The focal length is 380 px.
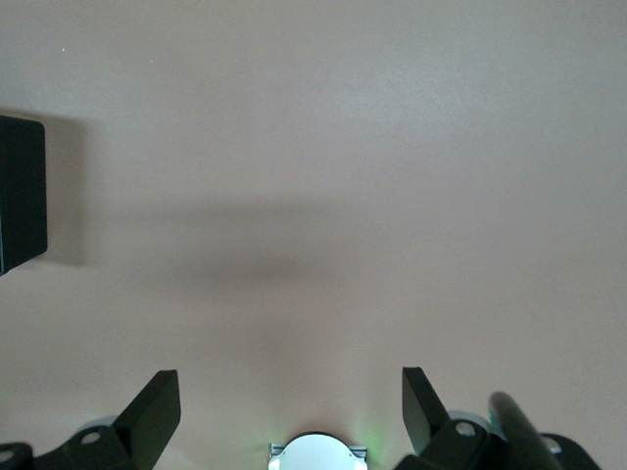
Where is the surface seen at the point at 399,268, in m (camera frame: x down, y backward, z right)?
(0.054, -0.635, 0.139)

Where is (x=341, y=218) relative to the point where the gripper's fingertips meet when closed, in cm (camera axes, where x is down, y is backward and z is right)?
(-8.9, -45.7, 5.2)

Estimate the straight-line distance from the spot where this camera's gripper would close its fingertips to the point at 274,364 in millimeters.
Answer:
561

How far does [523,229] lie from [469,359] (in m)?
0.245

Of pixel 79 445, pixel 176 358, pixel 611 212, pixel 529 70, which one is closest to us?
pixel 79 445

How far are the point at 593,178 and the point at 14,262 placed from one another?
35.63 inches

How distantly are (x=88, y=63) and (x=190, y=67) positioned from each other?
16.3 cm

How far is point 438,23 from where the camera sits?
544 millimetres

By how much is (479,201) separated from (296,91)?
1.098 ft

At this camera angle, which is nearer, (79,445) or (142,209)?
(79,445)

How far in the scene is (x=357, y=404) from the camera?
702 mm

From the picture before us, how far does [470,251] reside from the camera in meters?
0.620

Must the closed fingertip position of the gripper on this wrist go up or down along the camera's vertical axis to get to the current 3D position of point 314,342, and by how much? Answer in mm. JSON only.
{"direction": "down", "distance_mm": 129}

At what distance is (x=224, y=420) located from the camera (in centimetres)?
72.8

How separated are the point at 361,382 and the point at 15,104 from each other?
751mm

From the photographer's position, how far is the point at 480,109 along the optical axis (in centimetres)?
56.8

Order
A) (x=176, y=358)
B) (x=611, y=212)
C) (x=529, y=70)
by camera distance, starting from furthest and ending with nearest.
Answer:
(x=176, y=358) > (x=611, y=212) > (x=529, y=70)

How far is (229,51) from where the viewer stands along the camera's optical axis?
0.571m

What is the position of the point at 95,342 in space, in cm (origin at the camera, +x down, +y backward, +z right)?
(19.9, -70.6, -41.4)

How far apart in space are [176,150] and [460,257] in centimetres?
49.5

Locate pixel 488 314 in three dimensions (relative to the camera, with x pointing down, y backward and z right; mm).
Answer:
(134, -644, 294)

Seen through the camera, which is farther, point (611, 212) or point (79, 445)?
point (611, 212)

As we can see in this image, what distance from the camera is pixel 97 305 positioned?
2.256 feet

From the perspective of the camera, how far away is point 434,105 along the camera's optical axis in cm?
57.1

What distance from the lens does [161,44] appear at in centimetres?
57.5

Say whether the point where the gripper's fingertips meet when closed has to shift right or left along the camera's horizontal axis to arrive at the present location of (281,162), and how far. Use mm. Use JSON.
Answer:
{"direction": "left", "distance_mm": 44}

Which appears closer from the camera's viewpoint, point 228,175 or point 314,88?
point 314,88
